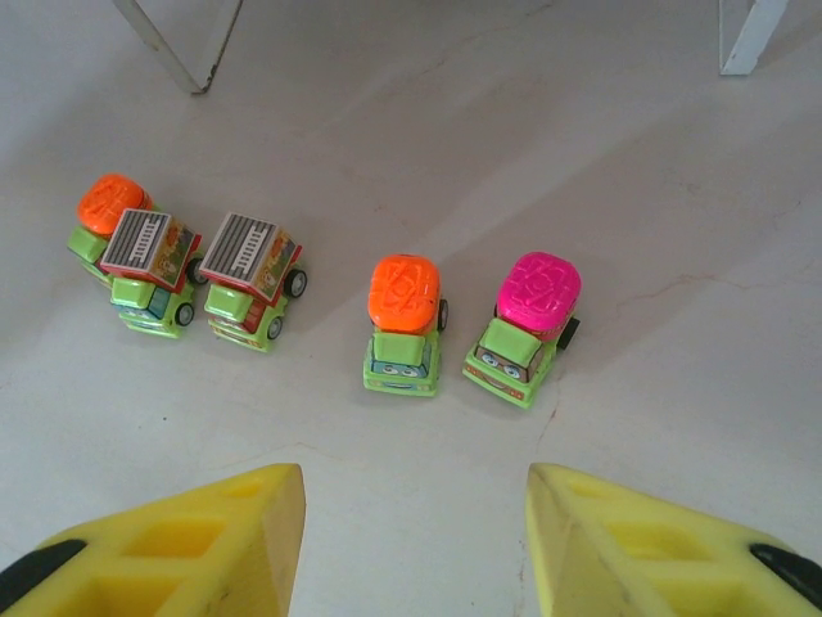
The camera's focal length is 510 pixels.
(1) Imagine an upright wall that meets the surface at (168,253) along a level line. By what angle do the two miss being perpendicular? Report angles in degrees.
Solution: 88°
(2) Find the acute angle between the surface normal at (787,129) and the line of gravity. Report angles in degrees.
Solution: 0°
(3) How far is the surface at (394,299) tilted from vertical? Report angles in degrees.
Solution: 88°
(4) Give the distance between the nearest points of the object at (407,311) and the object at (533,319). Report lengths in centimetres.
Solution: 0.9 cm
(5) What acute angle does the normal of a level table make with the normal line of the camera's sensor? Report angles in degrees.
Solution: 24°
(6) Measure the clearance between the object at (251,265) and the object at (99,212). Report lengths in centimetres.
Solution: 5.3 cm
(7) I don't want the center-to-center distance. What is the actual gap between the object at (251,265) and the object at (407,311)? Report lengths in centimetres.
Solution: 4.4 cm
